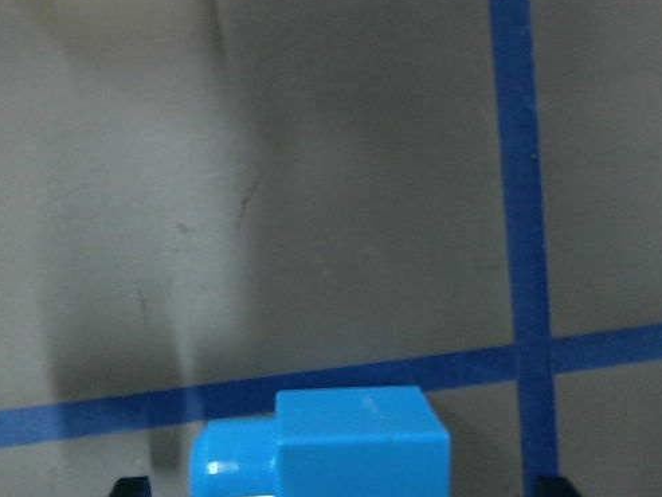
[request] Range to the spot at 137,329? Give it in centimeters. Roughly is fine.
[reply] 16
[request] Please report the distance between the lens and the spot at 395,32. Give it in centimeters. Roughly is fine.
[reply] 16
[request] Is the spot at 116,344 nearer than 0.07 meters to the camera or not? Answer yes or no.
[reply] No
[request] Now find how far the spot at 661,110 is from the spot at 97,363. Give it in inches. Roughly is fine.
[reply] 6
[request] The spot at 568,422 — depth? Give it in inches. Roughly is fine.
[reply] 7
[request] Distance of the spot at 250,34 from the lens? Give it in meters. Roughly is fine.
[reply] 0.15
